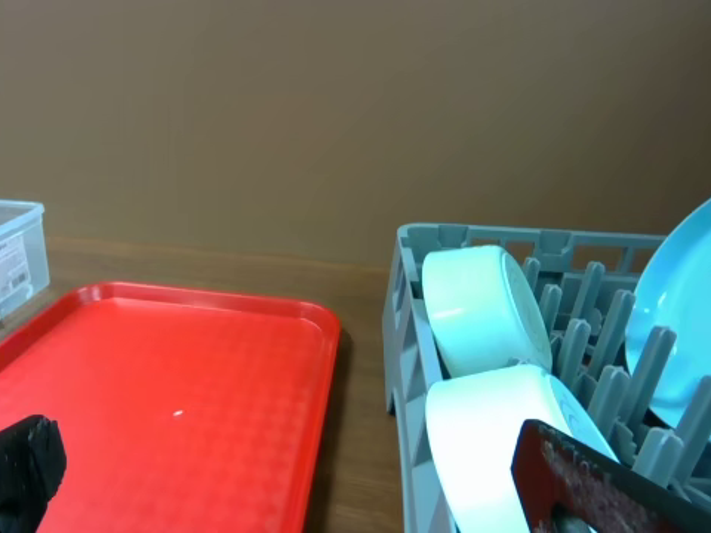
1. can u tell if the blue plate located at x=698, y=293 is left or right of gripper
Right!
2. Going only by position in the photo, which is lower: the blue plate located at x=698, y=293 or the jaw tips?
In the photo, the jaw tips appear lower than the blue plate located at x=698, y=293.
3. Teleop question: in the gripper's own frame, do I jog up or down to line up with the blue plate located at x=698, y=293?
Move the gripper down.
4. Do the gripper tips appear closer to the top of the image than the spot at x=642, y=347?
No.
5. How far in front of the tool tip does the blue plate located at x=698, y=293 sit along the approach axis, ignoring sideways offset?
25.1 centimetres or so.
